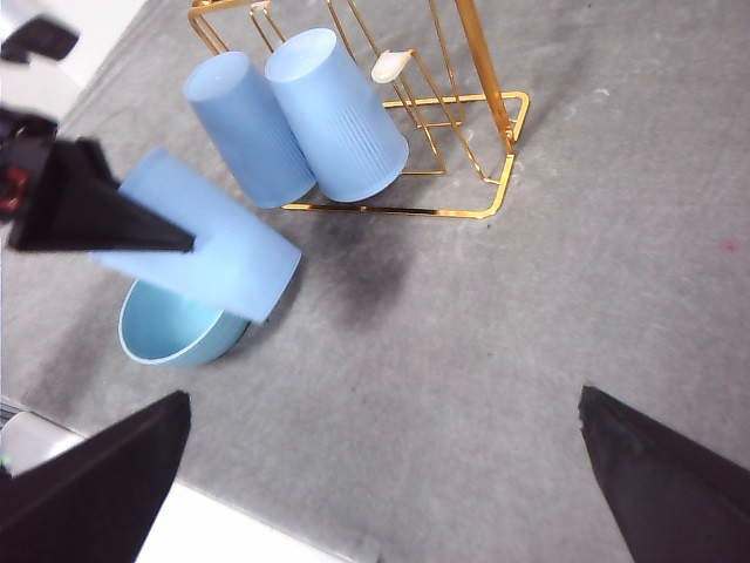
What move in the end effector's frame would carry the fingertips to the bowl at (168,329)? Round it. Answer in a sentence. The gripper should go 0.19 metres to the left, 0.14 metres down and 0.33 metres forward.
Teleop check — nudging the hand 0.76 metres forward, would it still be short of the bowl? No.
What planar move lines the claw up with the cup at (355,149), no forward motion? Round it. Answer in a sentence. Aligning the claw with the cup at (355,149) in the gripper frame takes 0.02 metres to the left and 0.02 metres up.
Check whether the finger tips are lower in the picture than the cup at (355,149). Yes.
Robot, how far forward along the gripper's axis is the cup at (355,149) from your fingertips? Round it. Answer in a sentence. The approach-axis offset between the TCP and the cup at (355,149) is 0.30 metres.
